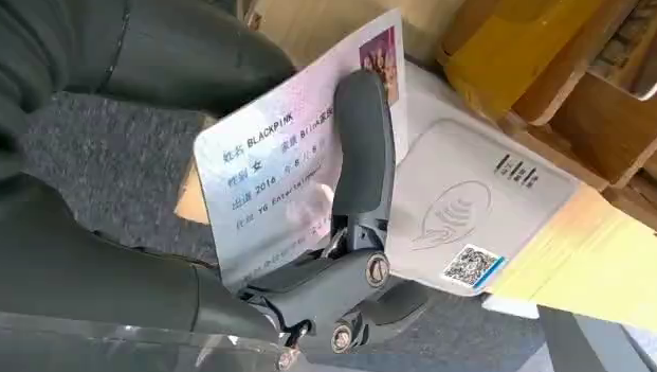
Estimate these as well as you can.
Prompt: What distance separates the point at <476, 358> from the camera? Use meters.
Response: 1.805 m.

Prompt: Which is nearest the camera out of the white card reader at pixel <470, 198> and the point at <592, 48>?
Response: The point at <592, 48>.

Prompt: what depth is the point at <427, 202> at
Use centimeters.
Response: 18.1 cm.

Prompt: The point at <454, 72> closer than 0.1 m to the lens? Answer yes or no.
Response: No.

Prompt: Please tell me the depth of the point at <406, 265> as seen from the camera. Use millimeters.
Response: 198 mm.

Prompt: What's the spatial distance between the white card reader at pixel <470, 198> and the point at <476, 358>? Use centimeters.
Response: 183.2 cm.

